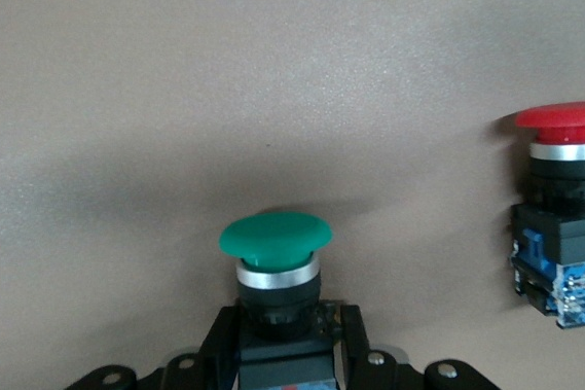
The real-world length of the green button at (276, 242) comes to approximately 35 mm.
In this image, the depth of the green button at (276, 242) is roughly 125 mm.
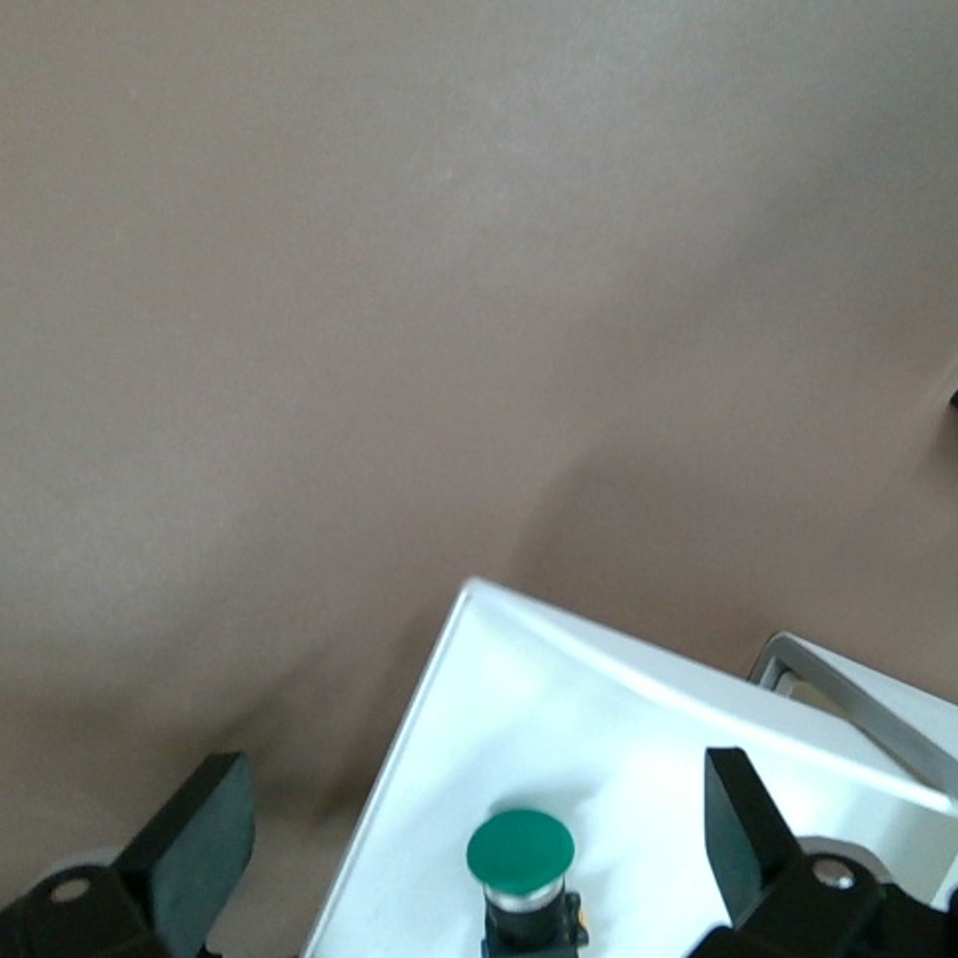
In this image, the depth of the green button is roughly 266 mm.
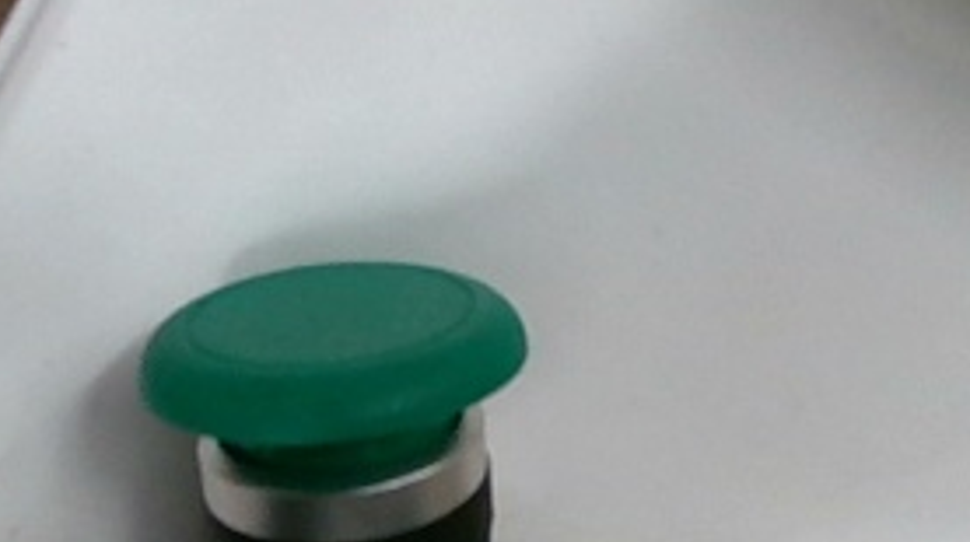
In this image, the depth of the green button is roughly 130 mm.
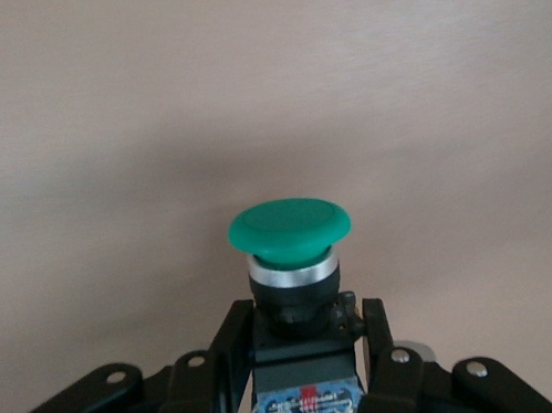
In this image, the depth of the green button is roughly 124 mm.
